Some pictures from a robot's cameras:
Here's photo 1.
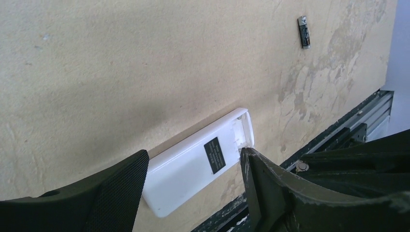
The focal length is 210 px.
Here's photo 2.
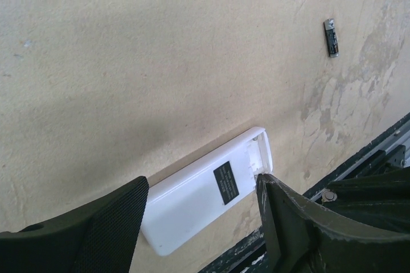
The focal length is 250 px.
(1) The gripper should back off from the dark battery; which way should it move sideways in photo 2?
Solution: left
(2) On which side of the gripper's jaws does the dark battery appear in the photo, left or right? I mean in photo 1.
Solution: right
